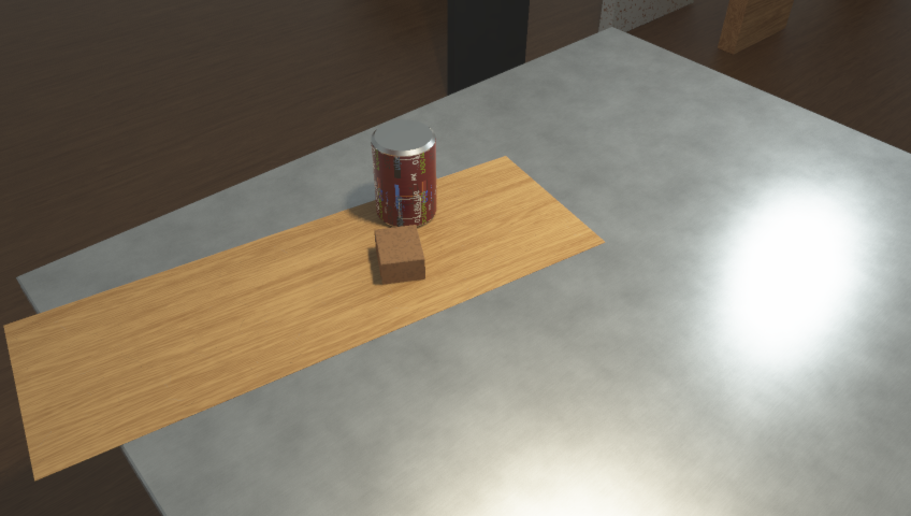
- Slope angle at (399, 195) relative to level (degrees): 90
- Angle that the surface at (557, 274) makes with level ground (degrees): 0
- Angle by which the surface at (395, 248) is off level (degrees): 0
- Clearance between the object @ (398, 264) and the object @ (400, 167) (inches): 1.1
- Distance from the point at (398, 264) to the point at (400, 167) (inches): 4.4
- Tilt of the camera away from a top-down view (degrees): 49
